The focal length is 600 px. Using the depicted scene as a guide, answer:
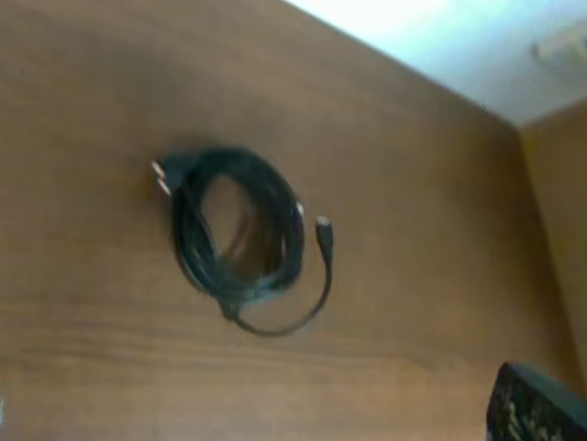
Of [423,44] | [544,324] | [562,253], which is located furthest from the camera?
[562,253]

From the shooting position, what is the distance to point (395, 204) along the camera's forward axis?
0.737 m

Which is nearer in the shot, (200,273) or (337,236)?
(200,273)

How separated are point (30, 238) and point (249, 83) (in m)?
0.295

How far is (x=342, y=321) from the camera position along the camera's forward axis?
1.977 feet

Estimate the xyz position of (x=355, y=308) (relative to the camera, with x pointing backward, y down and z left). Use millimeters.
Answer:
(-623, 89, -62)

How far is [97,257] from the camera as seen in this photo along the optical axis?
428mm

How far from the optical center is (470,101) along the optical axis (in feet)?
3.270

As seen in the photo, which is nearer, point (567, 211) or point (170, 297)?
point (170, 297)

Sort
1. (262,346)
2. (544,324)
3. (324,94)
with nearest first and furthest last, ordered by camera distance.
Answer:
1. (262,346)
2. (324,94)
3. (544,324)

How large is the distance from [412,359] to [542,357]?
12.82 inches

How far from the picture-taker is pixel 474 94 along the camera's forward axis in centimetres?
98.2

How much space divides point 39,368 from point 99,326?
0.167 ft

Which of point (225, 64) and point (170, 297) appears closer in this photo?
point (170, 297)

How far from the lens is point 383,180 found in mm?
731

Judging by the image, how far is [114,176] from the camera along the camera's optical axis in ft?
1.502

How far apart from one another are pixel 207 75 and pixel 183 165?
11.9cm

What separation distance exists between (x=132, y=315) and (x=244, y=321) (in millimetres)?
108

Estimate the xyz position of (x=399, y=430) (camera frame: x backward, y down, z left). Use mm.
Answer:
(-616, 209, -105)

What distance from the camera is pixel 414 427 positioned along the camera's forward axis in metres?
0.635

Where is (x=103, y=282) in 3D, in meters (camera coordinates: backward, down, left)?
(-0.426, 0.045, 0.138)

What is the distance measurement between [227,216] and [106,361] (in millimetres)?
171

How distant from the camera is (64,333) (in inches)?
15.55
